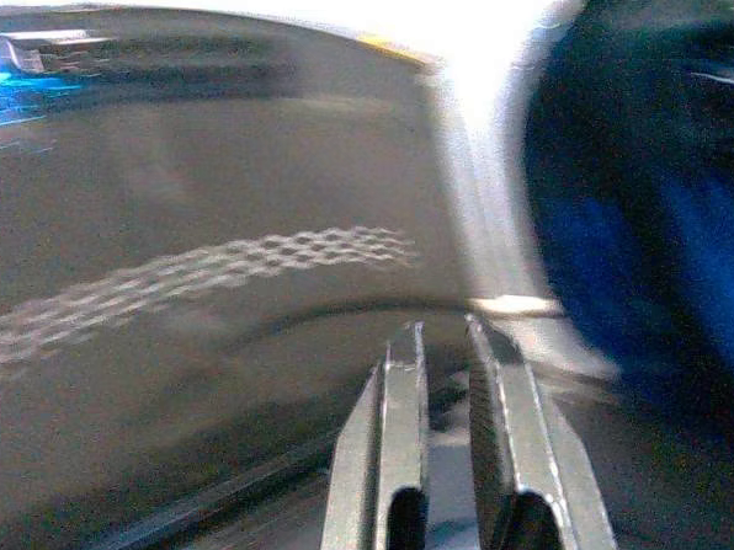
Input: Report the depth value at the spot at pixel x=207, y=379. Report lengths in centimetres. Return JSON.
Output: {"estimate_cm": 31.4}
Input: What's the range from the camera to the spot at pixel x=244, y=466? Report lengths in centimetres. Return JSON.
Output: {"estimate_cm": 32.2}
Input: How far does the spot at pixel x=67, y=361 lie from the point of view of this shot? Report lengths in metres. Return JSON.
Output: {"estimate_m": 0.274}
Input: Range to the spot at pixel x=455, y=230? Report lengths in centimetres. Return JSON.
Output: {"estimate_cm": 43.4}
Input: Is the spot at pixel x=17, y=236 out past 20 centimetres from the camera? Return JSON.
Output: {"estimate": true}
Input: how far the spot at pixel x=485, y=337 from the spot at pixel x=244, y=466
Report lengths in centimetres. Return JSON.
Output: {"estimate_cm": 27.3}
